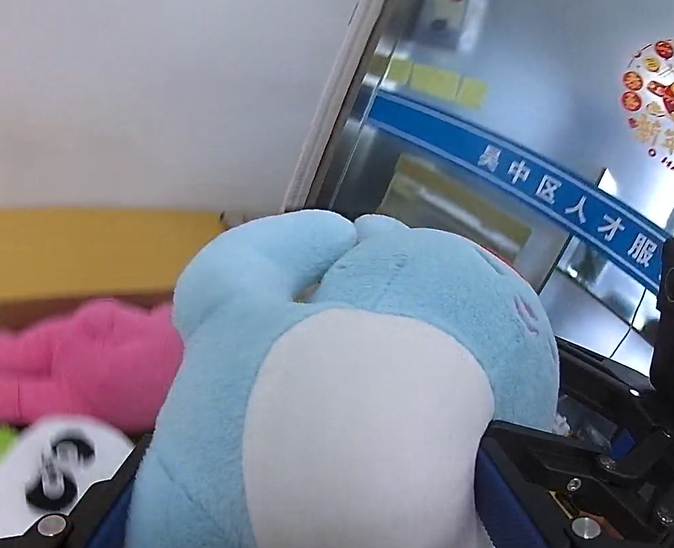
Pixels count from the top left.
Input: Distance, point (567, 11) to point (446, 180)? Answer in cm. Round it.
Output: 53cm
Input: Between the white belly at (354, 436) and the pink plush toy at (92, 361), which is at greater depth?
Output: the pink plush toy
Input: checking depth order, point (390, 188) or point (567, 11) nearer the camera?
Output: point (567, 11)
Input: What's the distance from my viewpoint to point (446, 180)? Answer in cm. Round it.
Output: 97cm
Input: What distance separates the white belly at (354, 436) from the pink plush toy at (92, 361)? Answer in cm. Round it.
Output: 32cm
Input: For this image, determine the depth of point (609, 457). Answer in cm. Round it.
Output: 11cm
